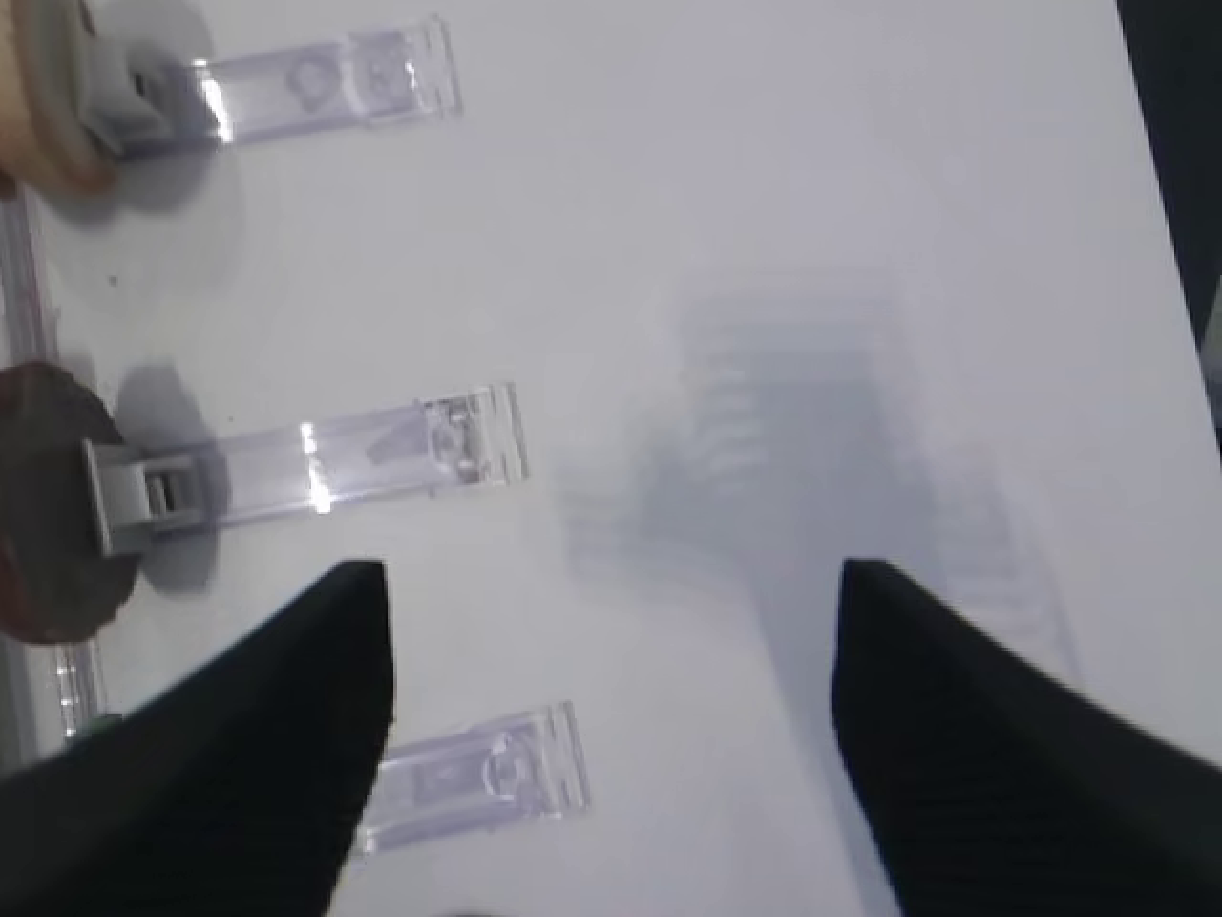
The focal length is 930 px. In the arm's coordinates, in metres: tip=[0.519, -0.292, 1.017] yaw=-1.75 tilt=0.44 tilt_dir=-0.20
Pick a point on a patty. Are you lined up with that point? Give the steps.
Patty: at (39, 505)
Spot straight below the gripper: (602, 533)
Offset right in the picture ≈ -0.165 m
Offset up in the picture ≈ 0.012 m
Picture right, in the arm's axes = (cos(yaw), sin(yaw)) = (cos(-1.75), sin(-1.75)) = (-0.178, -0.984)
Picture up, in the arm's axes = (-sin(yaw), cos(yaw)) = (0.984, -0.178)
Move = offset right × picture right + offset up × picture up = -0.165 × (-0.178, -0.984) + 0.012 × (0.984, -0.178) = (0.041, 0.160) m
Target = tip + move = (0.519, -0.292) + (0.041, 0.160) = (0.560, -0.132) m
Length of the move = √(0.041² + 0.160²) = 0.165 m
Lined up (within 0.02 m)? 0.165 ≥ 0.02, so no
